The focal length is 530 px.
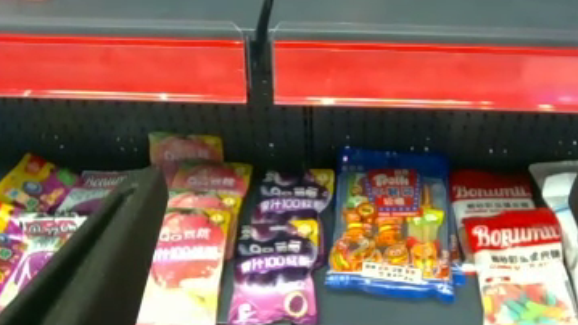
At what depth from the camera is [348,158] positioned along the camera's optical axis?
2.568ft

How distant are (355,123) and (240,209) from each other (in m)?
0.21

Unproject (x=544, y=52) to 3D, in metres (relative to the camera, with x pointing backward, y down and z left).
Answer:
(-0.332, -0.070, -0.162)

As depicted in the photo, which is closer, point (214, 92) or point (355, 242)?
point (214, 92)

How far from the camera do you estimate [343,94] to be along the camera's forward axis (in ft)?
1.17

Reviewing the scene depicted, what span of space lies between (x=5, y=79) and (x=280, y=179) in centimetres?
44.7

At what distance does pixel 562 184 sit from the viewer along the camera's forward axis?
0.70m

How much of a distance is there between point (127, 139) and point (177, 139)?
0.289 feet

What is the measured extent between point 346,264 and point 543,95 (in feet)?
1.23

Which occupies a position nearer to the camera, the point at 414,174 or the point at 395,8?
the point at 395,8

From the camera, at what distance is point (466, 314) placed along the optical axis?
63.1cm

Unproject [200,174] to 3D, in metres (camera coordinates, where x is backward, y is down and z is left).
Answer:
(-0.796, 0.020, 0.130)

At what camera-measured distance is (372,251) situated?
2.195 feet

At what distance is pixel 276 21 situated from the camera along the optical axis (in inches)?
14.22

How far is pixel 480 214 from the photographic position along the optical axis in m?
0.71

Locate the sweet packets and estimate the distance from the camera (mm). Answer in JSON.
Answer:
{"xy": [372, 226], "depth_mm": 697}

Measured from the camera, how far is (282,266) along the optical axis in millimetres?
681

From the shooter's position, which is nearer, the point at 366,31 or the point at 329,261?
the point at 366,31
